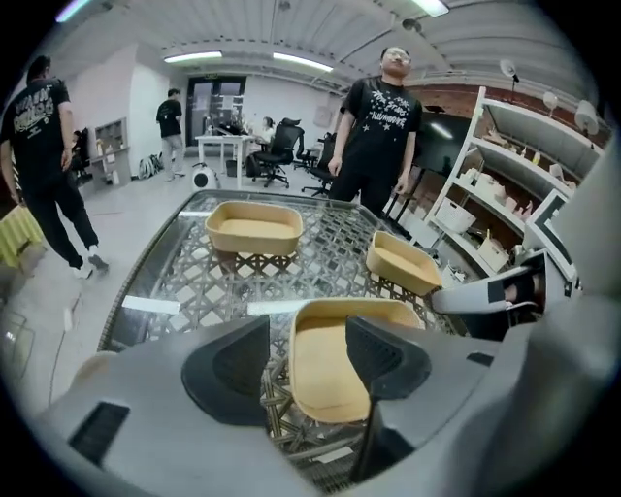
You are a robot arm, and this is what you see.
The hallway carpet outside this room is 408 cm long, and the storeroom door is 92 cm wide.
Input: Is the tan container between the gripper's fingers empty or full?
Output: The container between the fingers looks empty.
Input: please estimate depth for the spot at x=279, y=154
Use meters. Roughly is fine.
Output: 2.28 m
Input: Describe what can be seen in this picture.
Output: A gripper reaches toward one of three tan containers on a glass-topped table, while a man in a black T-shirt stands behind it in a room with desks, office chairs and white shelves.
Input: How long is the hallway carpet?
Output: 408 cm
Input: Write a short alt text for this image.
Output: Fisheye view of a robot gripper over a patterned glass-topped table in a workspace with people in the background.
